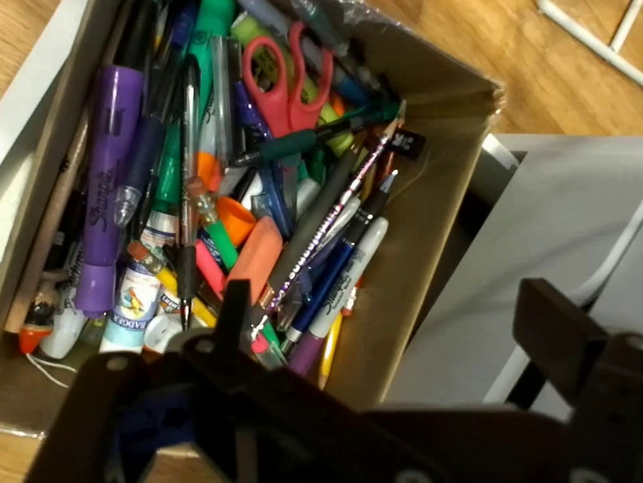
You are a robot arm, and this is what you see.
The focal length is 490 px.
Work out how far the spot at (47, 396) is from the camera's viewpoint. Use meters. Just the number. 0.227
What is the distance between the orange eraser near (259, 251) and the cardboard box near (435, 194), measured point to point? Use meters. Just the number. 0.105
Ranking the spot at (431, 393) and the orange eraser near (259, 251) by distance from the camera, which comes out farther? spot at (431, 393)
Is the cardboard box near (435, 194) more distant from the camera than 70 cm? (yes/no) No.
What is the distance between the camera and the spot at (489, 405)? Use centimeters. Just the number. 30.4
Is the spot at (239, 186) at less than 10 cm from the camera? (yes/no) No.
